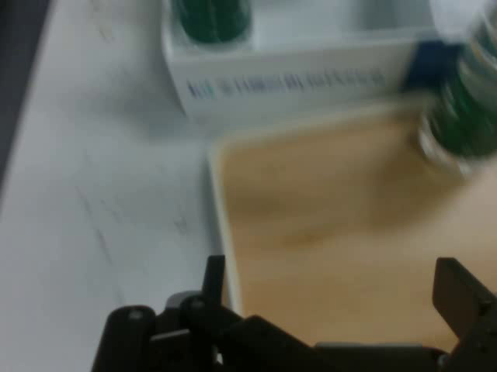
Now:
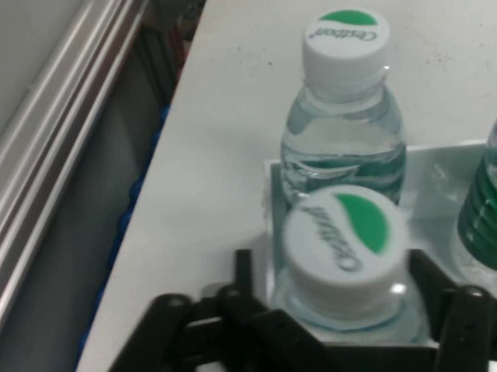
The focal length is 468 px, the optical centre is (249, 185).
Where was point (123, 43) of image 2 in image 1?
out of view
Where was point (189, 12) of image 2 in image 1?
out of view
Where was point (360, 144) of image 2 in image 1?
out of view
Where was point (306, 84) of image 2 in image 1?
out of view
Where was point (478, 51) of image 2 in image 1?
out of view
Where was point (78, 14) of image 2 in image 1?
out of view
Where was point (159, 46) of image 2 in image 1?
out of view
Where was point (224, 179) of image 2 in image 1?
out of view
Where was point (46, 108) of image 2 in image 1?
out of view
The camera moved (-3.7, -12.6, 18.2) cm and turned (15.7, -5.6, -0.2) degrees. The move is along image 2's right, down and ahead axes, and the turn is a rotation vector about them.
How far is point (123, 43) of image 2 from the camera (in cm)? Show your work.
Same point in image 1: out of view, so can't triangulate
Estimated depth ≈ 64.5 cm
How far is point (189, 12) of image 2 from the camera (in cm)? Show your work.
Same point in image 1: out of view, so can't triangulate
Estimated depth ≈ 76.9 cm
